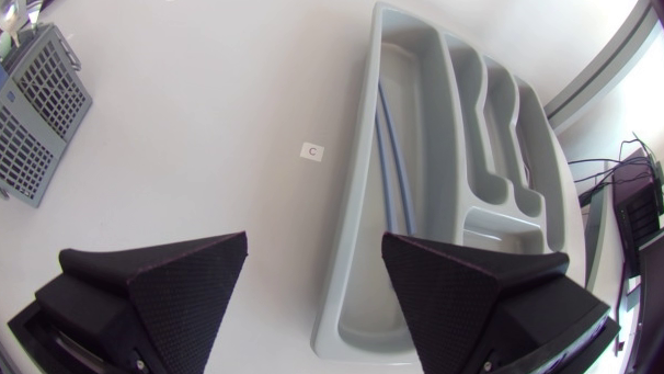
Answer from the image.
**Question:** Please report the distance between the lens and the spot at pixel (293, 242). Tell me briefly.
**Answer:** Estimated at 17.8 centimetres.

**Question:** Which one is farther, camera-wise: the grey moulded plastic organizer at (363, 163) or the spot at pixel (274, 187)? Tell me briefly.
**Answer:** It would be the spot at pixel (274, 187).

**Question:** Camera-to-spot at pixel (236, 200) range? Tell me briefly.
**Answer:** Its depth is about 17.9 centimetres.

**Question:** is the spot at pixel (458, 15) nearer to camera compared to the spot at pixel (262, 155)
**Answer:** No.

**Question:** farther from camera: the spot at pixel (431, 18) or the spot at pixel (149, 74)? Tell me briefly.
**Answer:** The spot at pixel (431, 18) sits farther back.

